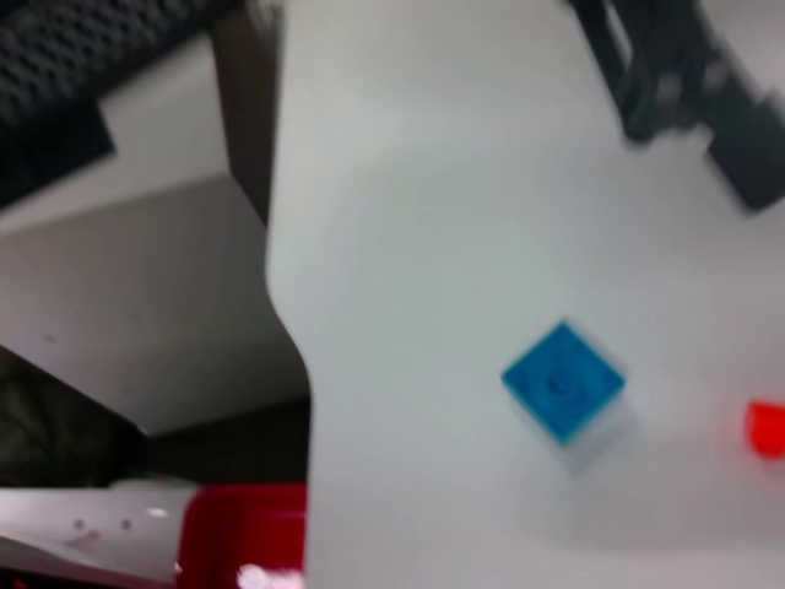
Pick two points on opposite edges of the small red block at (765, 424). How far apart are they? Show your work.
Physical size ≈ 1.9 cm
Edge pixels: (765, 401), (765, 457)
Size in the image = 457 − 401 = 56 px
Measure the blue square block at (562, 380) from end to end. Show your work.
Physical size ≈ 3.3 cm
Edge pixels: (532, 349), (595, 414)
Size in the image = √((595 − 532)² + (414 − 349)²) = 91 px
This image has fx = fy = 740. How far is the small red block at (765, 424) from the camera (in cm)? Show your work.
Distance = focal length × physical size ÷ size in the image = 740 × 1.9 ÷ 56 = 25.1 cm
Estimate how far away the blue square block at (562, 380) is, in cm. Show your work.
Distance = focal length × physical size ÷ size in the image = 740 × 3.3 ÷ 91 = 26.8 cm
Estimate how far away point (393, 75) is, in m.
0.359
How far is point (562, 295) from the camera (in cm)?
29.7
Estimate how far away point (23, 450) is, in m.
0.957
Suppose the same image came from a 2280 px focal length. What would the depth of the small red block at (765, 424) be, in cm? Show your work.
Distance = focal length × physical size ÷ size in the image = 2280 × 1.9 ÷ 56 = 77.4 cm
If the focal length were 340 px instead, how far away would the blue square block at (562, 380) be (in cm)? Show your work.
Distance = focal length × physical size ÷ size in the image = 340 × 3.3 ÷ 91 = 12.3 cm
